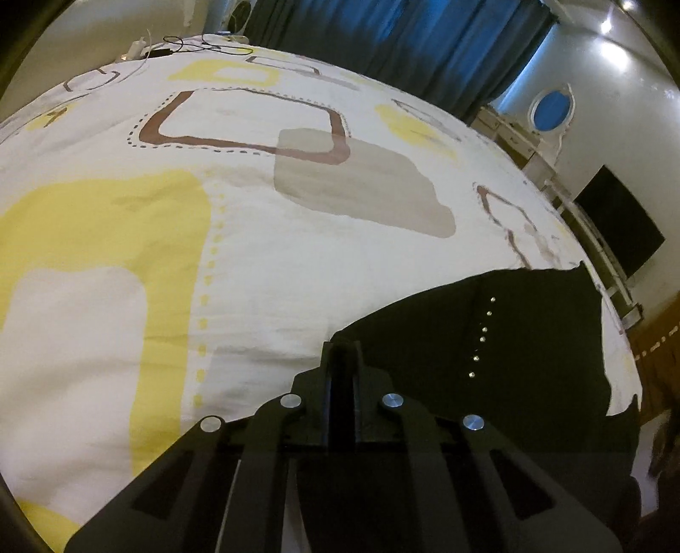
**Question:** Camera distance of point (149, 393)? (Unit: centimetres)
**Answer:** About 8.0 cm.

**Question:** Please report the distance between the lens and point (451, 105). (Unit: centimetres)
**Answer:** The depth is 229.2 cm.

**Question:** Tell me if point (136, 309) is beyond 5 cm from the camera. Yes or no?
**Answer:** yes

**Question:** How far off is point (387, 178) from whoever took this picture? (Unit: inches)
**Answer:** That's 10.3 in.

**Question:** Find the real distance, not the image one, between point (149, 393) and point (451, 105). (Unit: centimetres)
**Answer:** Approximately 334.2 cm.

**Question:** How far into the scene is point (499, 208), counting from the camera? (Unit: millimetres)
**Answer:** The camera is 395 mm from point (499, 208).

